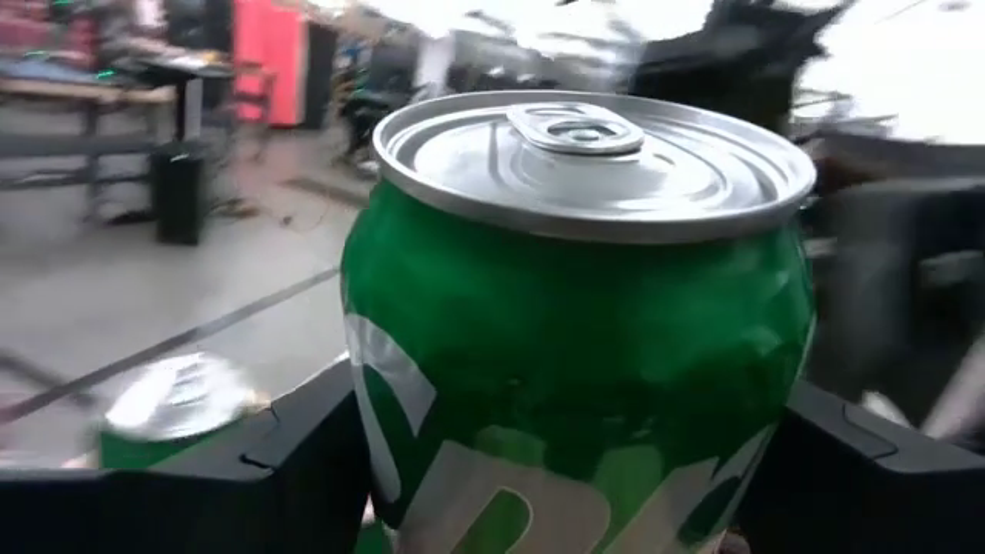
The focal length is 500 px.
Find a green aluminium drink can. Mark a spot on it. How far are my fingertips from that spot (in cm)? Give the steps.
Where the fingertips would meet: pixel (541, 368), depth ≈ 11.0 cm
Green aluminium drink can: pixel (576, 277), depth ≈ 5.4 cm
Forward = object depth − fingertip depth = 5.4 − 11.0 = -5.6 cm
Right of the fingertips ≈ -0.1 cm
Down from the fingertips ≈ -1.9 cm
Distance = √(forward² + right² + down²) = √((-5.6)² + (-0.1)² + (-1.9)²) = 5.9 cm
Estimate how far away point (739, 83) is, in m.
0.213
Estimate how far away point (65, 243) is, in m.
2.747
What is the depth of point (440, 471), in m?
0.064
